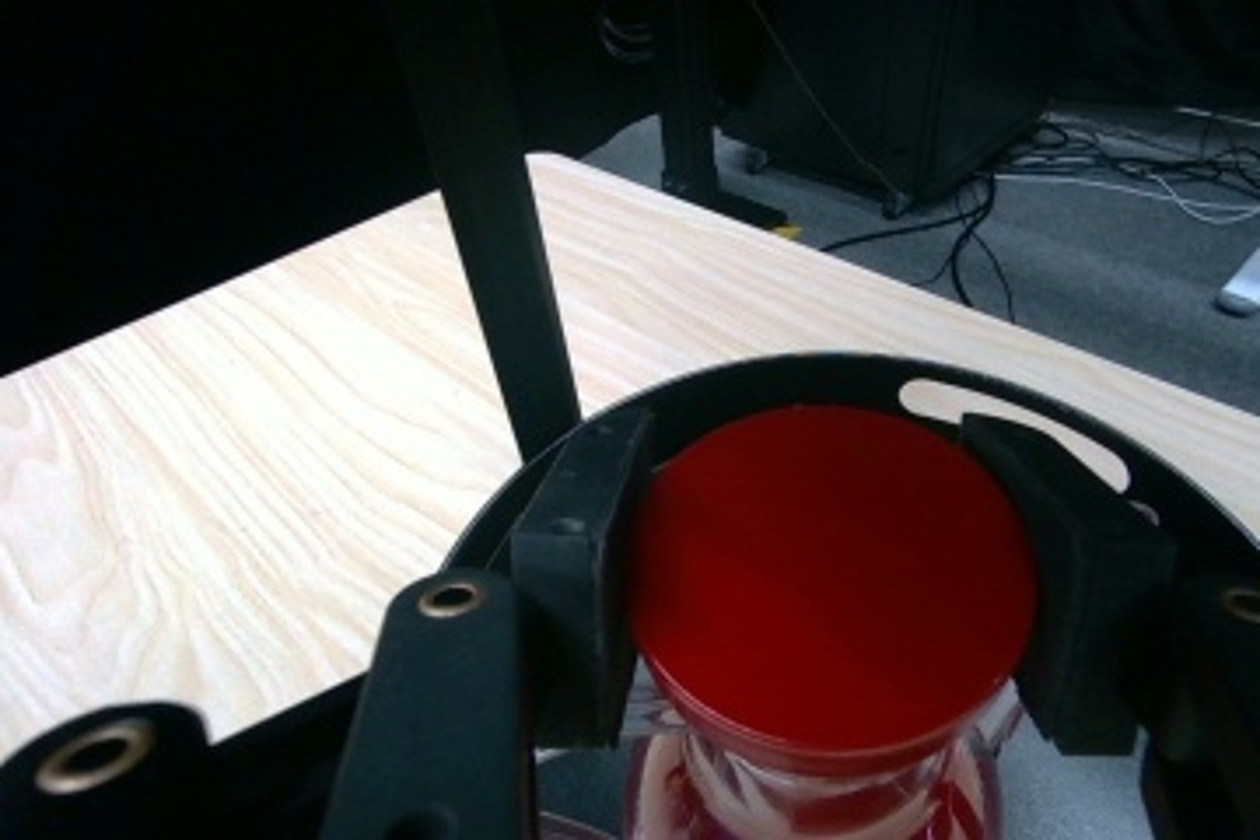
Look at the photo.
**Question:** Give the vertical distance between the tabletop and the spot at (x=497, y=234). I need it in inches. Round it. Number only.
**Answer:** 5

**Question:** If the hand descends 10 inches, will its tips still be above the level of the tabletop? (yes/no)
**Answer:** No

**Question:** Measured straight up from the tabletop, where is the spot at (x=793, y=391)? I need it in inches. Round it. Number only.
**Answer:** 1

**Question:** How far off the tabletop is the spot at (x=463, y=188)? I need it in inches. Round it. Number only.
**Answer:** 6

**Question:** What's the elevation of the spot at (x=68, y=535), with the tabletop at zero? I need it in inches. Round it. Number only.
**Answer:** 0

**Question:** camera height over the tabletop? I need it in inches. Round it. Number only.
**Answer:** 9

